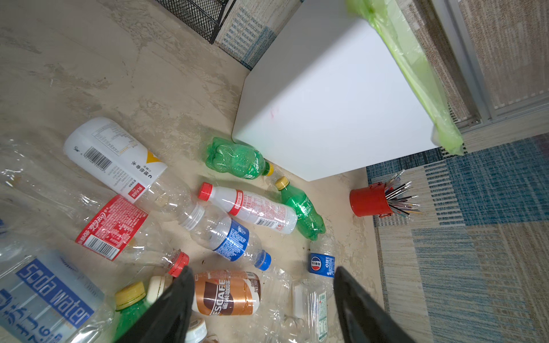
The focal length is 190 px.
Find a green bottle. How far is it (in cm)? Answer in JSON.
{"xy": [311, 226], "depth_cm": 44.7}
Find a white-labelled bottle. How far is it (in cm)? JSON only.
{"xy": [243, 204], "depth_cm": 35.1}
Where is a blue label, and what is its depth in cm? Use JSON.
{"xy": [231, 249], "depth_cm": 30.9}
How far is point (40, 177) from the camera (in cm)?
22.5
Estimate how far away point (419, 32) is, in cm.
44.2
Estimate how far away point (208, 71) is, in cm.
44.9
